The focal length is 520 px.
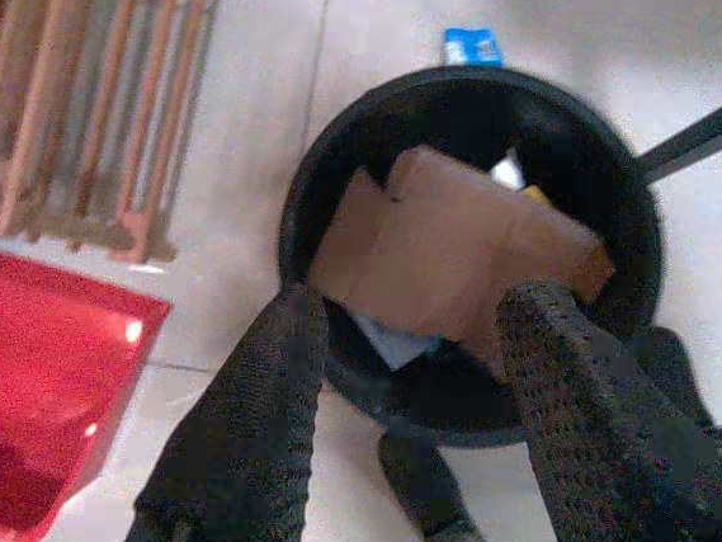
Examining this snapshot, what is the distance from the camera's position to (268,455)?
0.06m

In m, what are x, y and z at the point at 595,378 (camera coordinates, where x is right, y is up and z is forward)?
(0.031, -0.014, 0.067)

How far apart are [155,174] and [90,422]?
11.39 inches

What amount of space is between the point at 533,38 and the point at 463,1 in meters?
0.09

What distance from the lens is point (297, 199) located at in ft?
1.26

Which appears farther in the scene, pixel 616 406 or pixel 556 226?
pixel 556 226

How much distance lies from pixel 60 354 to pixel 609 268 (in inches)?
22.80

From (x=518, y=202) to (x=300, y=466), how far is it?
397 mm

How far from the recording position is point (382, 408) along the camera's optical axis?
0.39 m

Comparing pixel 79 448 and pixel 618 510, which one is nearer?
pixel 618 510

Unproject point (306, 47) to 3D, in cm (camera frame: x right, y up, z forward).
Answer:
(-6.5, 26.7, 62.0)

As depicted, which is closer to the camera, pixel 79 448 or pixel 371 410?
pixel 371 410

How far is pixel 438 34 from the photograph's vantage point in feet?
2.00

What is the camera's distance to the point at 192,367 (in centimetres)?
58.9

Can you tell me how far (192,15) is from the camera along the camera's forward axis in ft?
1.90

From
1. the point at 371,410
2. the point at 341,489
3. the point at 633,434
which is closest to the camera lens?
the point at 633,434

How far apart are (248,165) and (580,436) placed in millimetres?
585

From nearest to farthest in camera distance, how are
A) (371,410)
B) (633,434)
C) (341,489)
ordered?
(633,434) → (371,410) → (341,489)

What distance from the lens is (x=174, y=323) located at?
0.60 metres

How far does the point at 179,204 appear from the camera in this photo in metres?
0.60

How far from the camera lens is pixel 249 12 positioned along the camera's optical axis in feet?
2.04

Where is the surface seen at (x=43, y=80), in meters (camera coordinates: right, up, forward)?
(-0.216, 0.130, 0.356)
